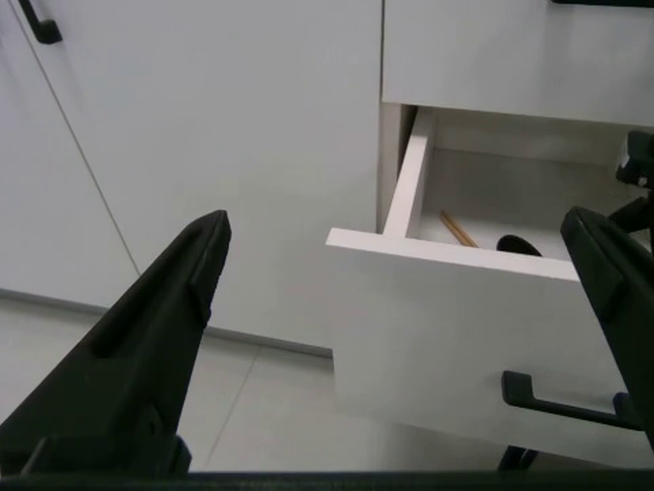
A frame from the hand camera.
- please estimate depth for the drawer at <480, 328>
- Around 28.3 cm.
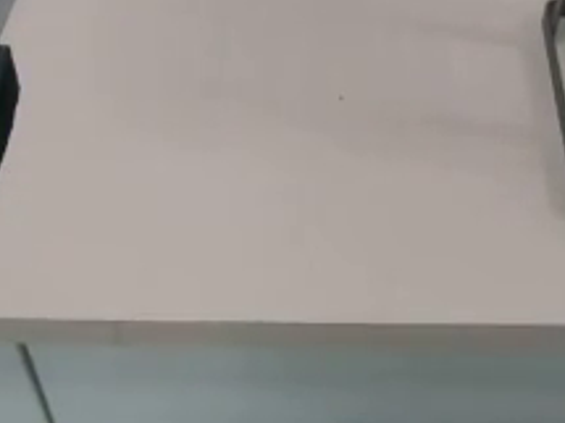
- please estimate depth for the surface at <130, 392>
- Around 38.7 cm.
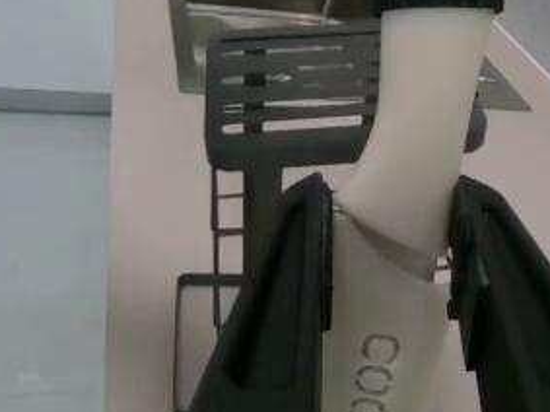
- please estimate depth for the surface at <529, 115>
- Around 60.8 cm.
